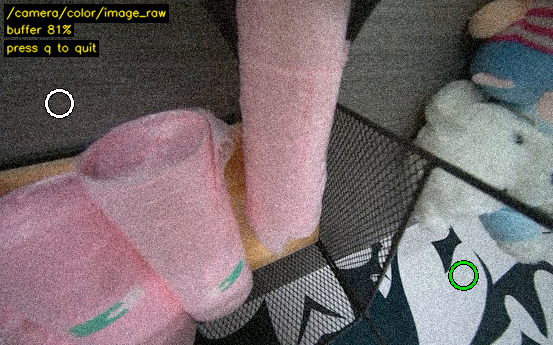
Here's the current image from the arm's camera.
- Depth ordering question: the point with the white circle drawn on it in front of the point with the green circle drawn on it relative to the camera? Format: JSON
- {"result": true}
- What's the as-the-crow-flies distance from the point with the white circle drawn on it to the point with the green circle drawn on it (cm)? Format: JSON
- {"result_cm": 52.7}
